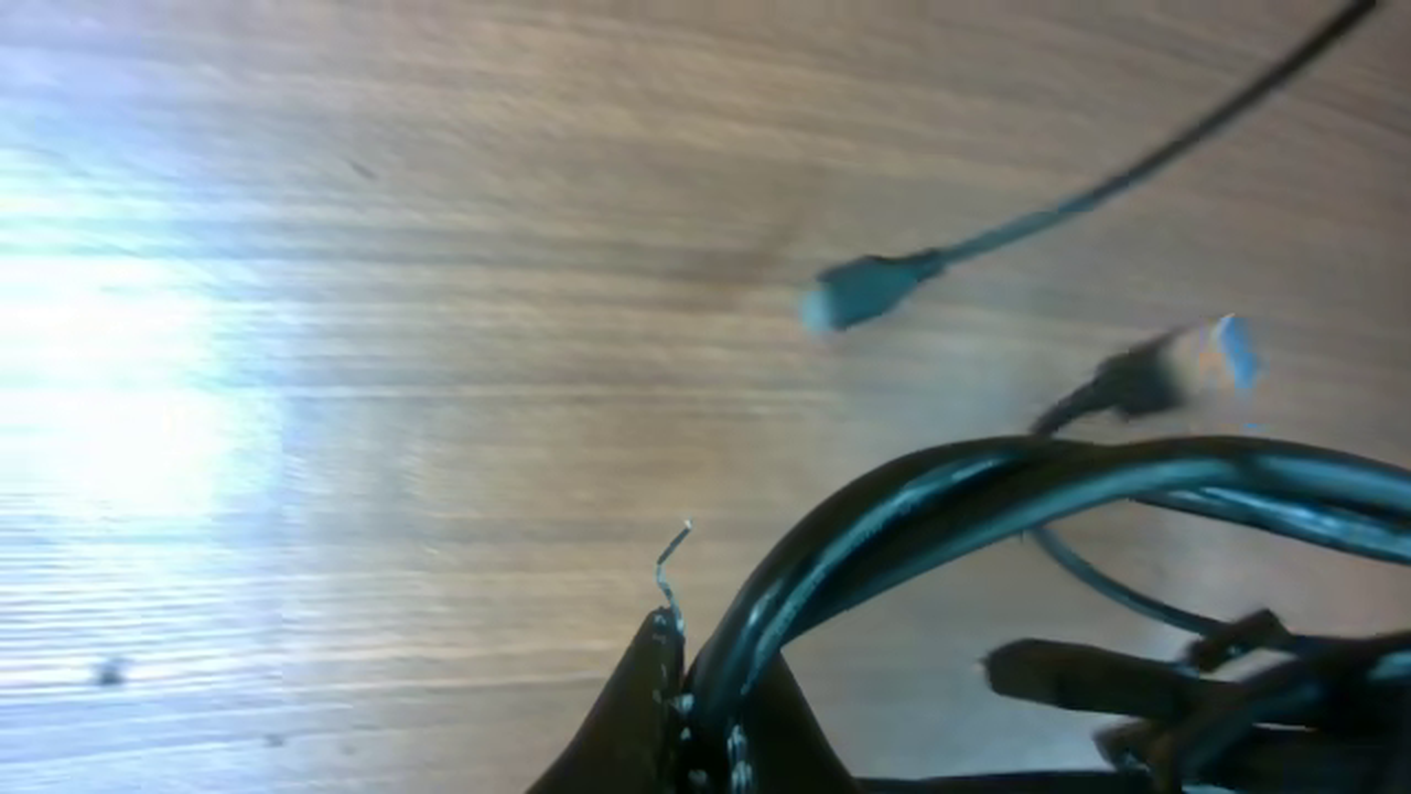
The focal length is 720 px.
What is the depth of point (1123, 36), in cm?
32.9
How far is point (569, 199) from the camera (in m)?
0.268
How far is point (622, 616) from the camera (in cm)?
27.2
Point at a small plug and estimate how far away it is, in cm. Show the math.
Position in the image: (865, 285)
Edges: (863, 257), (885, 313)
Span in the image = sqrt((885 - 863)**2 + (313 - 257)**2) = 60 px
Actual span ~ 2.5 cm
Distance = focal length * actual span / span in the image = 720 * 2.5 / 60 = 30.0 cm
